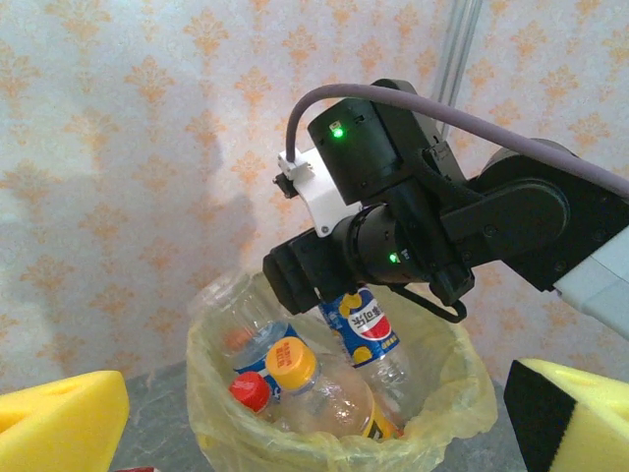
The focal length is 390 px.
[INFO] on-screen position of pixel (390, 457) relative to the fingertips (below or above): Below
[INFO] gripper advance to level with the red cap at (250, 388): 146 mm
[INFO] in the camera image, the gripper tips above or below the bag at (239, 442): Above
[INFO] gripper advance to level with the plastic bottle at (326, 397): 128 mm
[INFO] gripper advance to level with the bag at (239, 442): 118 mm
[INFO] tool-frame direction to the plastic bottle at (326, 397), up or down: Down
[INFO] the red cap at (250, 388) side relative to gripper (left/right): Left
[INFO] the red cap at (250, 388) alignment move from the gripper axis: 49 mm to the left, 163 mm down
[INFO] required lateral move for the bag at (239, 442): Left
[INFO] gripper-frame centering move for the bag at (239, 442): 55 mm to the left, 186 mm down
